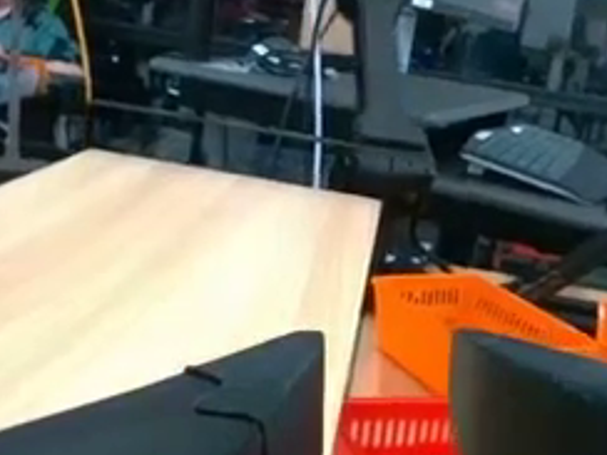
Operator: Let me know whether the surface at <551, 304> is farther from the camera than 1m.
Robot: no
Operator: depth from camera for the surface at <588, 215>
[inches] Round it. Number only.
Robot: 35
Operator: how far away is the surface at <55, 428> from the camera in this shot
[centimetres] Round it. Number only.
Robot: 6
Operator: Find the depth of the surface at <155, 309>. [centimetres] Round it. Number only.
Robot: 29
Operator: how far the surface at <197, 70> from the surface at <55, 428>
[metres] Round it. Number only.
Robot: 1.16
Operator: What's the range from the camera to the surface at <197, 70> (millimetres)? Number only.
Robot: 1194
